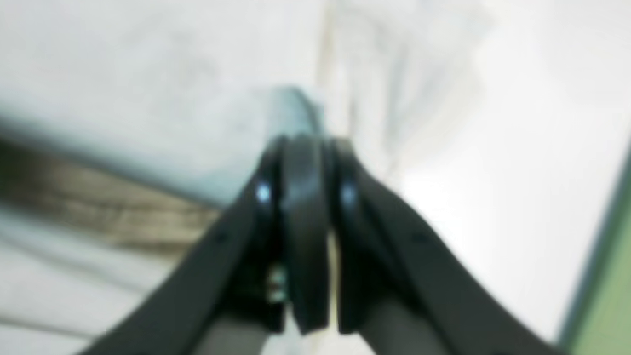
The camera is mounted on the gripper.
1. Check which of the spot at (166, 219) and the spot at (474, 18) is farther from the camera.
The spot at (474, 18) is more distant.
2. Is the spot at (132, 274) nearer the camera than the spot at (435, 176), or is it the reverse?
That's the spot at (132, 274).
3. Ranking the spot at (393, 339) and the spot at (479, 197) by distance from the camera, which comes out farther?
Looks like the spot at (479, 197).
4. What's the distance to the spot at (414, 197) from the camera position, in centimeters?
About 21.5 cm from the camera.
